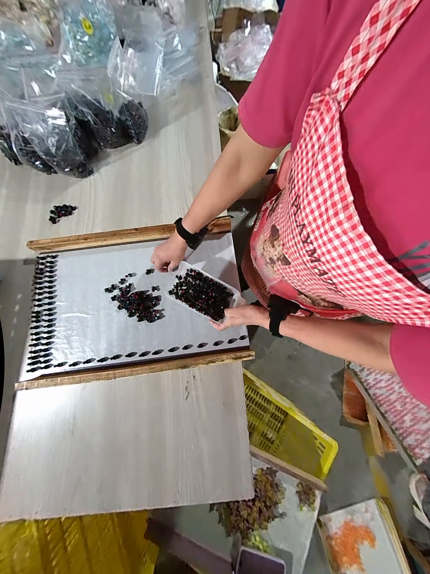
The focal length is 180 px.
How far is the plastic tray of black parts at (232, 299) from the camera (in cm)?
48.5
